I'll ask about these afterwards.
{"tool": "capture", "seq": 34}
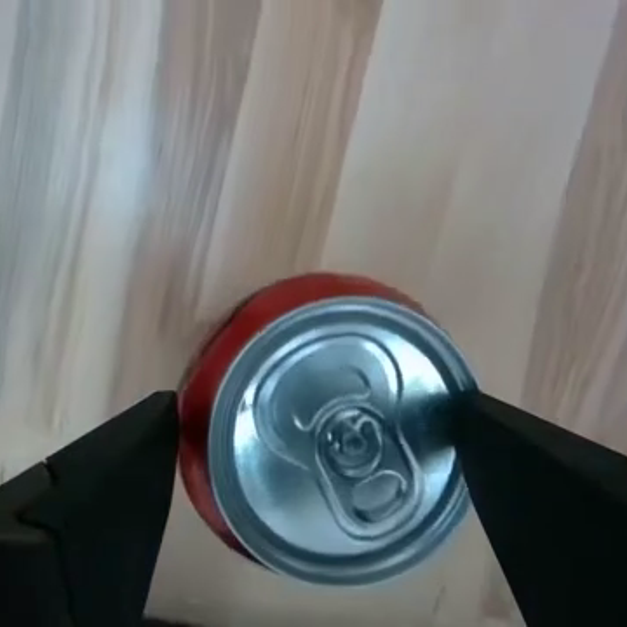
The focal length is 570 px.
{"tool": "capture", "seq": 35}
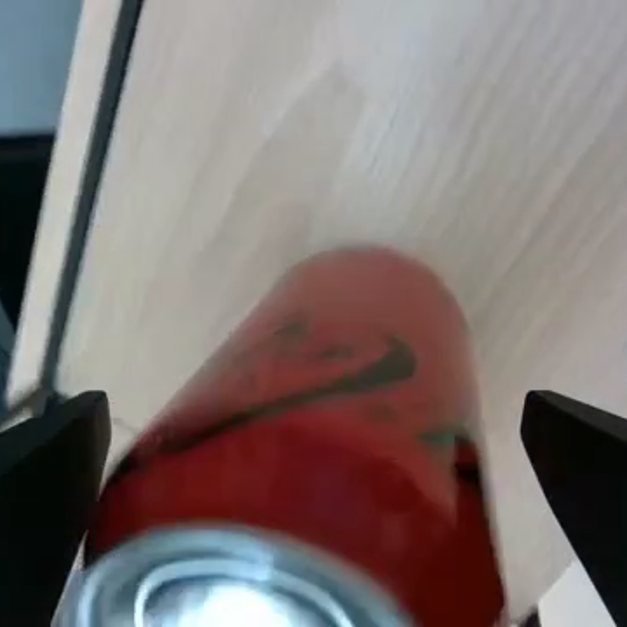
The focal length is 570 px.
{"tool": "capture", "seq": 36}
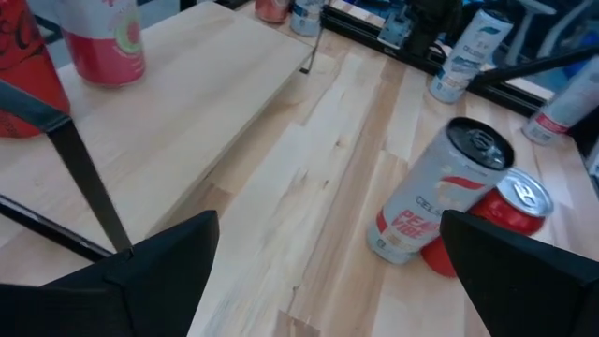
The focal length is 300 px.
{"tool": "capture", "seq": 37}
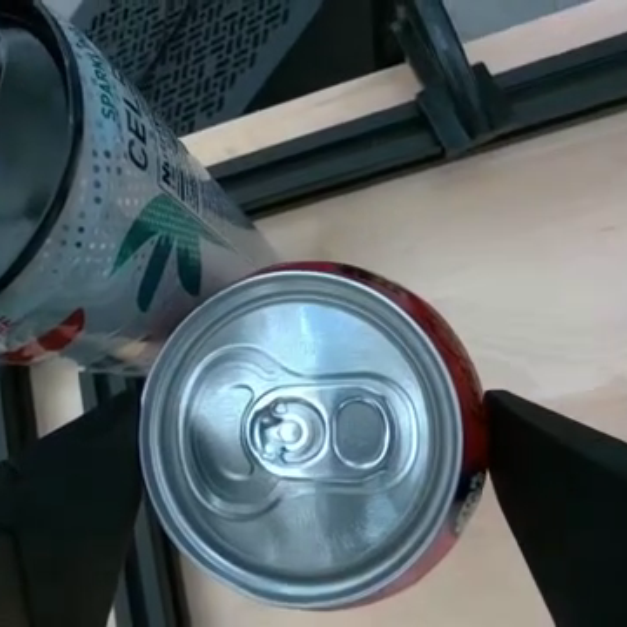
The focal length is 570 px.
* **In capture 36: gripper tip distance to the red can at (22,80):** 256 millimetres
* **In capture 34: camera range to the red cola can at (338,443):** 105 millimetres
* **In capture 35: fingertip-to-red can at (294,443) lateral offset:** left by 6 millimetres
